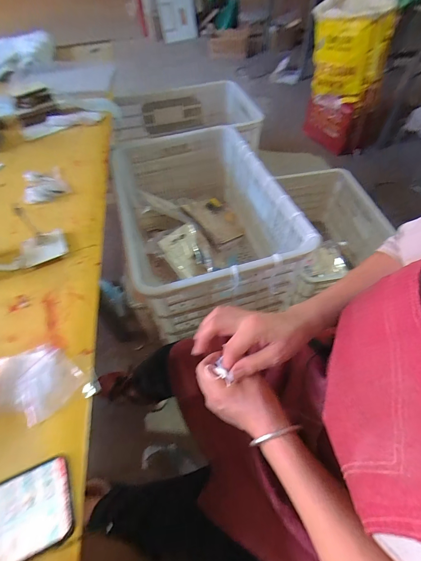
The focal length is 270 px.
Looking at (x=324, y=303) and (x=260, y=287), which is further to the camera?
(x=260, y=287)

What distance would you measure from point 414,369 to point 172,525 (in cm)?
71.6

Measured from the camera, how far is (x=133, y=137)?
1.28 metres

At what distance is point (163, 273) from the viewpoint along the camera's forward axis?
0.92 metres

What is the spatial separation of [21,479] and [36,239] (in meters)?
0.37

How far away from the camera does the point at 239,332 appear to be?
1.155ft

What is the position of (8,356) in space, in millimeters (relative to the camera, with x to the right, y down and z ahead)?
(-288, 108, 385)

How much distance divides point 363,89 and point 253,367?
71.91 inches

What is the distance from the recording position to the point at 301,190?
132.9 centimetres

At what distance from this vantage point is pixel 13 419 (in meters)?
0.33

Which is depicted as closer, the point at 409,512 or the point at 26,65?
the point at 409,512

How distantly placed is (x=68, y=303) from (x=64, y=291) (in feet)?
0.08

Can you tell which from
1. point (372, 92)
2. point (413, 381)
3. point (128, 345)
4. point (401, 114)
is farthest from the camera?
point (401, 114)

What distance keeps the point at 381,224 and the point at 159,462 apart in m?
1.27

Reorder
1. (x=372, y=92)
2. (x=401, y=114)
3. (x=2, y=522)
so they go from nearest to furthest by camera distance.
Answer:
(x=2, y=522) < (x=372, y=92) < (x=401, y=114)

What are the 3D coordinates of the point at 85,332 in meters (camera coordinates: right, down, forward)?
(-0.191, 0.079, 0.413)

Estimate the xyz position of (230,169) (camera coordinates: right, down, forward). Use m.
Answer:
(0.071, -0.402, 0.975)

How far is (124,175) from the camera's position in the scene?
3.088ft

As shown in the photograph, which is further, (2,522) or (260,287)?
(260,287)

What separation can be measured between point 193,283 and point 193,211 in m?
0.52

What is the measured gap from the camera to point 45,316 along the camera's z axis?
0.42 metres

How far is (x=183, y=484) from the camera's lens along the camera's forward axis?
2.461 ft

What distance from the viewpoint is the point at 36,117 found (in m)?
0.77
